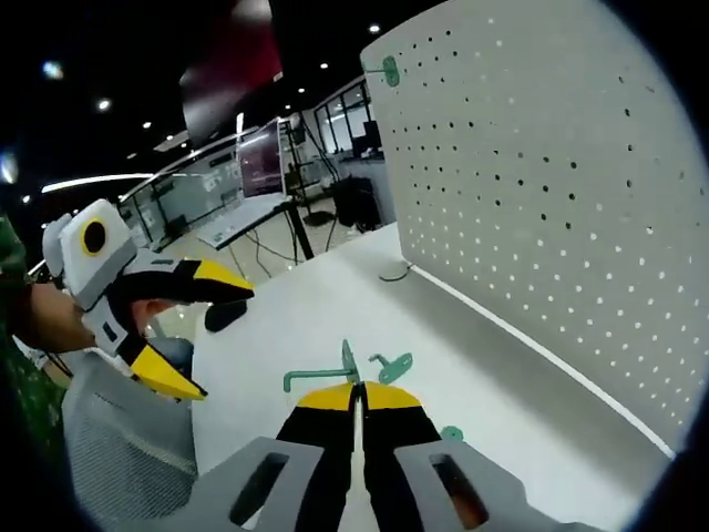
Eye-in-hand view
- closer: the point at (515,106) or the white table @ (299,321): The point at (515,106)
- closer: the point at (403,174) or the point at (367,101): The point at (403,174)
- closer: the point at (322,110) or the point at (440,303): The point at (440,303)
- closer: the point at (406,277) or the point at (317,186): The point at (406,277)
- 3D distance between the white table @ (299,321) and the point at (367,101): 494 cm
